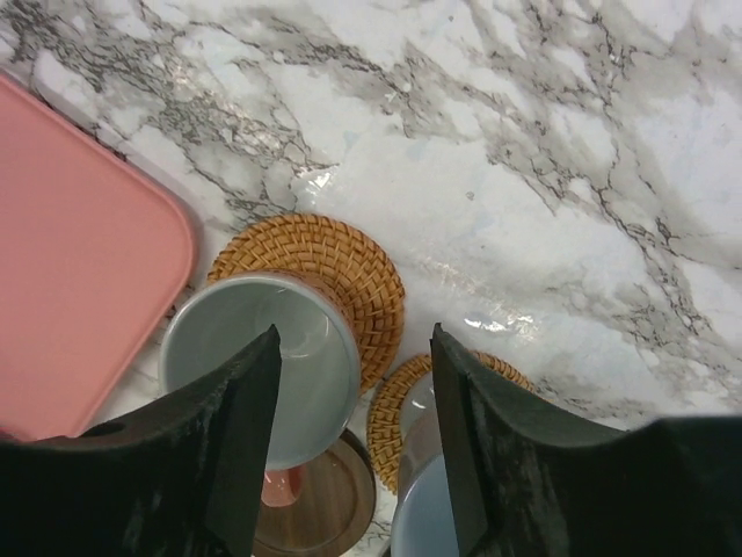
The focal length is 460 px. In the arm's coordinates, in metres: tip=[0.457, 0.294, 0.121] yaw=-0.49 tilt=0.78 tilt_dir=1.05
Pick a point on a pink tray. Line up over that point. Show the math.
Pink tray: pixel (99, 246)
Spot straight below the gripper: (355, 338)
Offset right in the image ~ -0.135 m
Offset up in the image ~ 0.031 m
Image right, in the arm's axes = (cos(yaw), sin(yaw)) = (cos(-0.49), sin(-0.49)) = (0.882, -0.471)
Image up, in the arm's axes = (-sin(yaw), cos(yaw)) = (0.471, 0.882)
Move = offset right * image right + offset up * image up = -0.135 * (0.882, -0.471) + 0.031 * (0.471, 0.882) = (-0.104, 0.091) m
Target = tip + move = (0.457, 0.294) + (-0.104, 0.091) = (0.353, 0.385) m
Distance to move = sqrt((-0.104)**2 + 0.091**2) = 0.138 m
Lined up before moving (within 0.02 m)? 0.138 >= 0.02, so no
